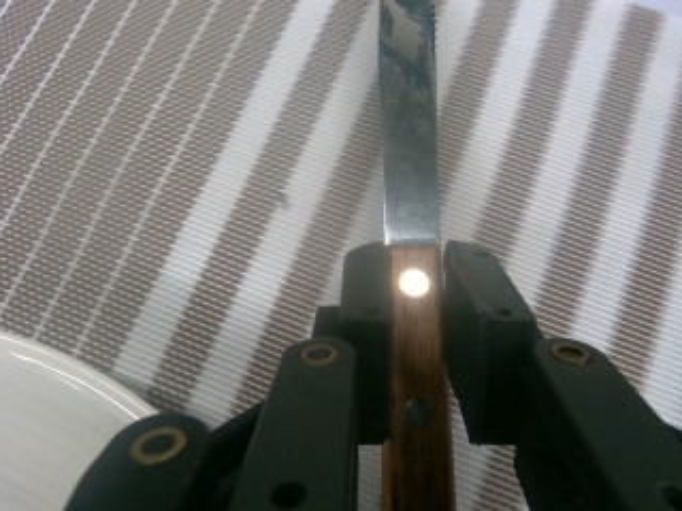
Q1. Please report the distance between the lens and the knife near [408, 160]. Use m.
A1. 0.095 m

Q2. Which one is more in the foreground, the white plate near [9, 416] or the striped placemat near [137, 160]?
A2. the white plate

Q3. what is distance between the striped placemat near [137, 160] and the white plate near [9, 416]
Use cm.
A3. 7.7 cm

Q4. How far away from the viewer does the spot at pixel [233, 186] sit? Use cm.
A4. 14.0 cm

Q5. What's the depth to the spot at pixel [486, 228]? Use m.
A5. 0.132 m

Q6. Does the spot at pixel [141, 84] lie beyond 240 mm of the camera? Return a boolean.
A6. false

